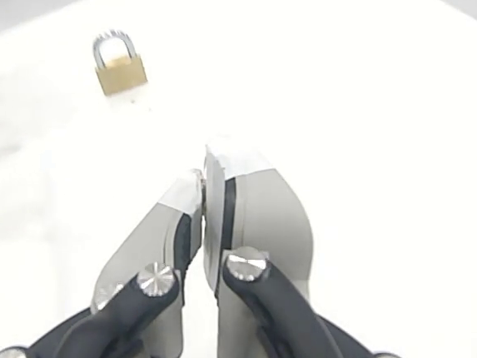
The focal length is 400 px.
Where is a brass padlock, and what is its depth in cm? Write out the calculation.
Pixel: (118, 67)
Edges: (95, 68), (138, 53)
Size in pixels = √((138 - 95)² + (68 - 53)²) = 46 px
True size ≈ 4.3 cm
Depth = focal length · true size / size in pixels = 400 · 4.3 / 46 = 37.4 cm
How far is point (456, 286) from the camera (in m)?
0.243
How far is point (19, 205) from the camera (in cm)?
32.3
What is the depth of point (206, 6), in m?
0.461
